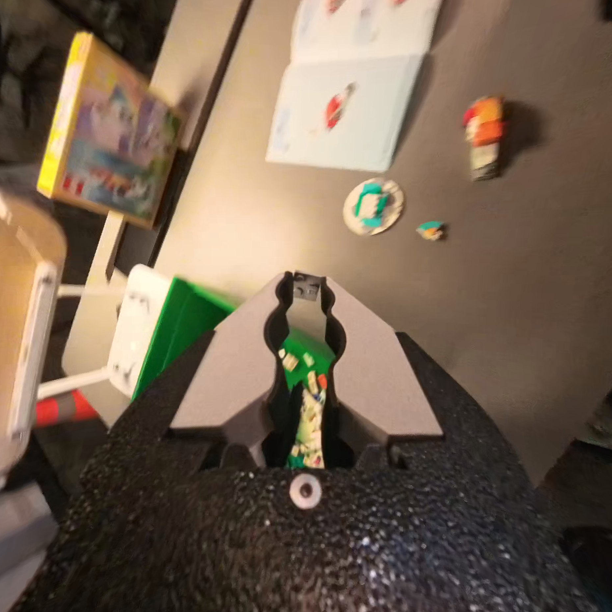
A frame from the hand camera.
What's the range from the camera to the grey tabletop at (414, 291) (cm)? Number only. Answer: 29.5
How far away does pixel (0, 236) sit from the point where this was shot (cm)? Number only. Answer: 27.4
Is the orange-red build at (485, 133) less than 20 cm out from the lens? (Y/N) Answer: N
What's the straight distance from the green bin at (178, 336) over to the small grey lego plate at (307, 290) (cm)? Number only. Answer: 25.3
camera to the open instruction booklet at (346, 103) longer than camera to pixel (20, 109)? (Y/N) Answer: N
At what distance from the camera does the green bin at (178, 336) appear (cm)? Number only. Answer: 34.1
